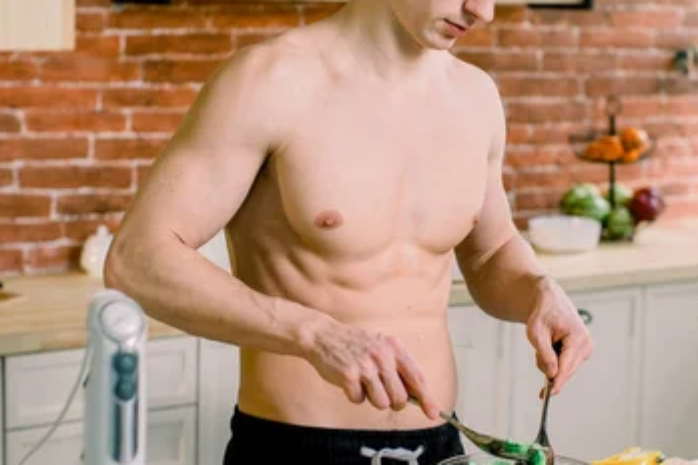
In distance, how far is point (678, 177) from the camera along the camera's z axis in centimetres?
509

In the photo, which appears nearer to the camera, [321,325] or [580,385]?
[321,325]

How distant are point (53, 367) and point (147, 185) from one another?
1.17 meters

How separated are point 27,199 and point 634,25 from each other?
6.65 ft

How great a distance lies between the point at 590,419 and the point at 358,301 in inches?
73.7

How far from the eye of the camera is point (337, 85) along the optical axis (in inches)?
97.9

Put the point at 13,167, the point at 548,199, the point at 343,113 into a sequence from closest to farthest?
the point at 343,113 → the point at 13,167 → the point at 548,199

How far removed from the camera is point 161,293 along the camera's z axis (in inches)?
88.0

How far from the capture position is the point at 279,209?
246 cm

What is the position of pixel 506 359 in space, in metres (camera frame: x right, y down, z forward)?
(0.40, 0.32, 4.01)

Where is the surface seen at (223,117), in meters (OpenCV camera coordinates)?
(-0.18, -0.17, 2.35)

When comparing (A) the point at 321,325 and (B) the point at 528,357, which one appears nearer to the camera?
(A) the point at 321,325

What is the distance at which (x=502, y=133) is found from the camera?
8.96 feet

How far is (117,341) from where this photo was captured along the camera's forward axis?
1.47m

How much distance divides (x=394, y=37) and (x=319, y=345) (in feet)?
2.16

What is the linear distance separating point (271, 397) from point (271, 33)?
199 centimetres

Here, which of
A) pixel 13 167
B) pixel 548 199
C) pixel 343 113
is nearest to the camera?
pixel 343 113

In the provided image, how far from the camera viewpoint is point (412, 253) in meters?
2.56

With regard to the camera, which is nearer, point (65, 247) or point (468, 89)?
point (468, 89)

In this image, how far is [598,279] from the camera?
13.4ft

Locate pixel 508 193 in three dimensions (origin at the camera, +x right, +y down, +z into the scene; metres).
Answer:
(0.48, -0.12, 4.73)

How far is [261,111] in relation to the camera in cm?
238

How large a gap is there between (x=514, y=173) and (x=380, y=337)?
2.79 meters
